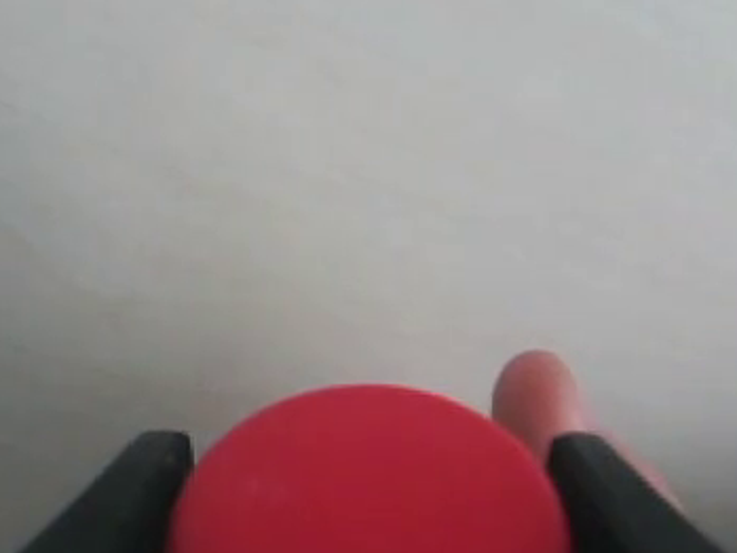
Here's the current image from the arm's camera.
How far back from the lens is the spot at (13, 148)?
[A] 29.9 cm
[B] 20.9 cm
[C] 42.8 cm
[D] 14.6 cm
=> B
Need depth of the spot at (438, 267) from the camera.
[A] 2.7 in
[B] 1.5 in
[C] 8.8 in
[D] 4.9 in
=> C
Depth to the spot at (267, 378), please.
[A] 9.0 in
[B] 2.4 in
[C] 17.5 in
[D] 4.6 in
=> A
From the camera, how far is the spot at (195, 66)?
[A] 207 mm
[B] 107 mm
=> A
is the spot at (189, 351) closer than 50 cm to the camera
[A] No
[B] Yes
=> B
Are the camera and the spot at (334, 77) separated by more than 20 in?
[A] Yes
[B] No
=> B
